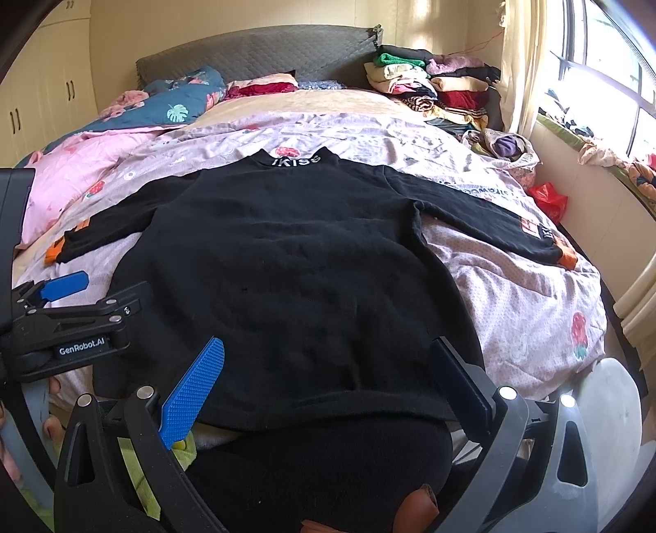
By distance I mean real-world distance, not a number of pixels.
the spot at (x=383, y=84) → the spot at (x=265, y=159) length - 1526 millimeters
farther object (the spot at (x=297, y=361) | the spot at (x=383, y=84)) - the spot at (x=383, y=84)
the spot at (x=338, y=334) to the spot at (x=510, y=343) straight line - 193 millimeters
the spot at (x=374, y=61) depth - 1427 millimeters
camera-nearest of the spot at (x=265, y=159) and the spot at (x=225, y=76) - the spot at (x=265, y=159)
